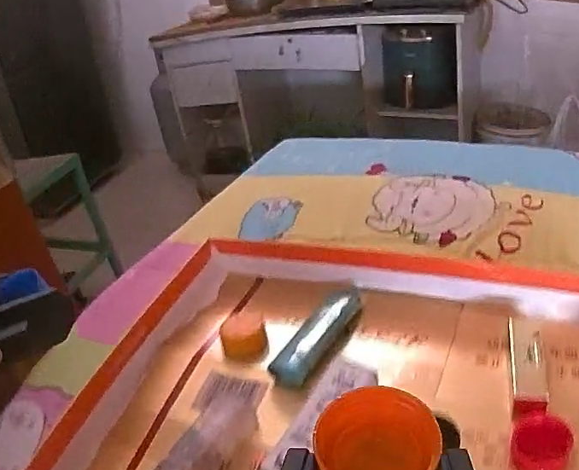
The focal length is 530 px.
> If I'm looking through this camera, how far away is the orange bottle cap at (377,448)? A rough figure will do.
4 in.
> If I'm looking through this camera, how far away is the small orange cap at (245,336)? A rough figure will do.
12 in.
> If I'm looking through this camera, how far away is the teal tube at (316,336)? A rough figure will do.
12 in.
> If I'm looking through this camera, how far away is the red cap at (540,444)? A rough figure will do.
8 in.
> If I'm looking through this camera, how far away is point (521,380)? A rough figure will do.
9 in.
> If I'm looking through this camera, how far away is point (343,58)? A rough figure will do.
66 in.
